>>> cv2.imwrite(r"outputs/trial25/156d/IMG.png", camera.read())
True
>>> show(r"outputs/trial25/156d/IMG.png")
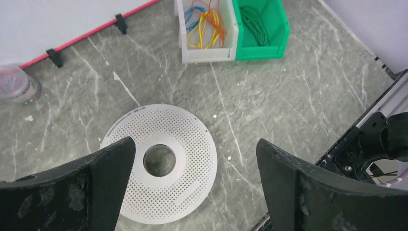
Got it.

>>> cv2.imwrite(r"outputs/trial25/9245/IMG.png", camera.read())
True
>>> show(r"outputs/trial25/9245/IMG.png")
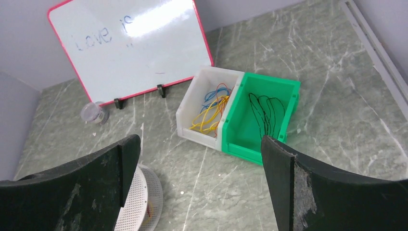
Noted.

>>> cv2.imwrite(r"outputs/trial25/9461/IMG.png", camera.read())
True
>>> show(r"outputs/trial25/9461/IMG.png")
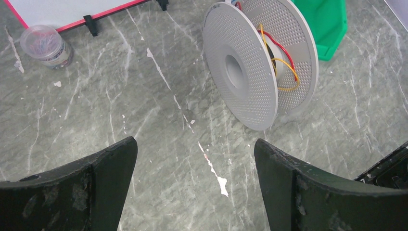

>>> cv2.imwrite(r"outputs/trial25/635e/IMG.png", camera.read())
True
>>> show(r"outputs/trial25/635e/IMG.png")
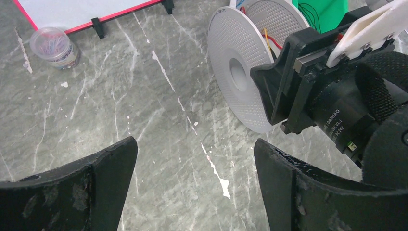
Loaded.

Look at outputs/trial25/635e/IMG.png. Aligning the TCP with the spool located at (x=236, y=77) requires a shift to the right.
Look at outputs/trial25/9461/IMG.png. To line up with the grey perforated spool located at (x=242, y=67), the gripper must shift right.
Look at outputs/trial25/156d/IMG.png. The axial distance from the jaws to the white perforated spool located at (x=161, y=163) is 0.086 m.
